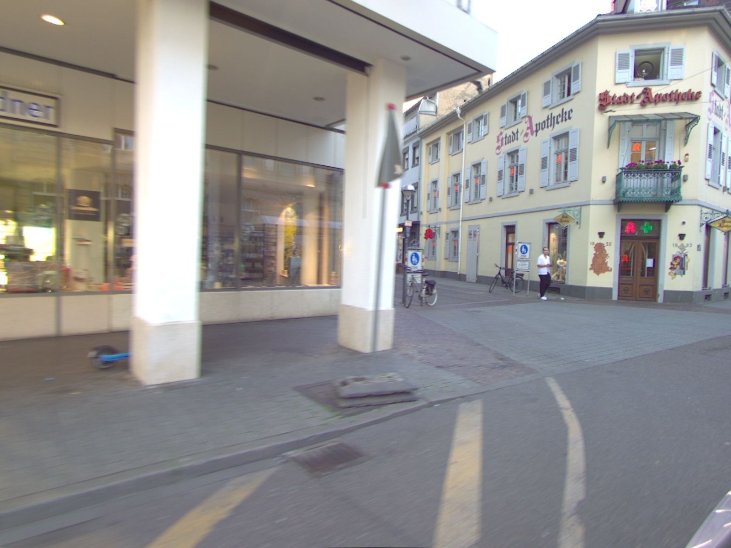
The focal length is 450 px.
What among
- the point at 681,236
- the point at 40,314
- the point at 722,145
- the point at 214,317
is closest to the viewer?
the point at 40,314

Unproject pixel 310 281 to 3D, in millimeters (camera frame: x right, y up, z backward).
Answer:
(-1426, -193, -11775)

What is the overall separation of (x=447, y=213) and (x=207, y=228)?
18802 millimetres

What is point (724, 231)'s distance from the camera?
1836 cm

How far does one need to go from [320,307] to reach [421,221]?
24.3 m

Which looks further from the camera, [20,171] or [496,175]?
[496,175]

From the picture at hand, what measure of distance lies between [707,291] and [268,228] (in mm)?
16857

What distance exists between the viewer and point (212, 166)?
9.41m

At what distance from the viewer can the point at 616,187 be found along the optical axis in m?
17.1

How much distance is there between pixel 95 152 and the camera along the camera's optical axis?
809 cm

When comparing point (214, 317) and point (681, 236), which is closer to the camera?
point (214, 317)

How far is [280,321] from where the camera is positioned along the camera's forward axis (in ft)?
31.0

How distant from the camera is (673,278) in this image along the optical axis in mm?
16695

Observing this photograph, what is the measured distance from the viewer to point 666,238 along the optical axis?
1671 centimetres

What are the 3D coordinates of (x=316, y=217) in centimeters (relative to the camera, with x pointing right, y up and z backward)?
(-126, 142, -1177)

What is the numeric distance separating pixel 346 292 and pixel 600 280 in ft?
45.6

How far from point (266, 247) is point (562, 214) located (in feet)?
37.7

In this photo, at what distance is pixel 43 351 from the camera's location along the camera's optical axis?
641 cm

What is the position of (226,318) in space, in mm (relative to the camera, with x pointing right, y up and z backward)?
(-2729, -849, -8999)

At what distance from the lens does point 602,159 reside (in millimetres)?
17227

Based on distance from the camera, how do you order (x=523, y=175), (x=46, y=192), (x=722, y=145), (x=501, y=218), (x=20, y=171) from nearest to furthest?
(x=20, y=171) < (x=46, y=192) < (x=722, y=145) < (x=523, y=175) < (x=501, y=218)

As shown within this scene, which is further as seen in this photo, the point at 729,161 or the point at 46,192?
the point at 729,161

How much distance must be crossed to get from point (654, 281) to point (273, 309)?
590 inches
